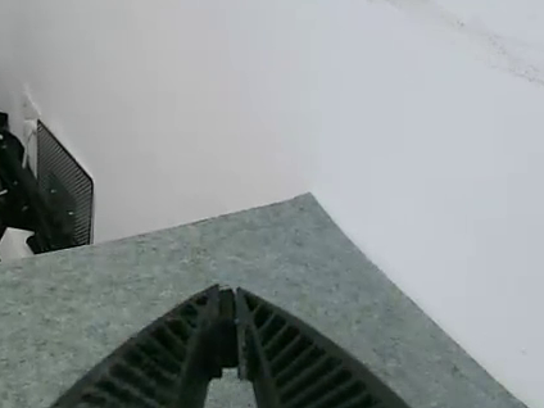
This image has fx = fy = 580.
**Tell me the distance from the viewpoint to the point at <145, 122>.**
80 cm

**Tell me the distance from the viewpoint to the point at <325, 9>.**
47 cm

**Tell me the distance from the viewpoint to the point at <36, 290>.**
41 cm

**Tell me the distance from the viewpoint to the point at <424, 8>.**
40 cm

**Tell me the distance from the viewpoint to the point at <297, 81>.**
52 cm

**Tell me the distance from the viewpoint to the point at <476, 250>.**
41 cm

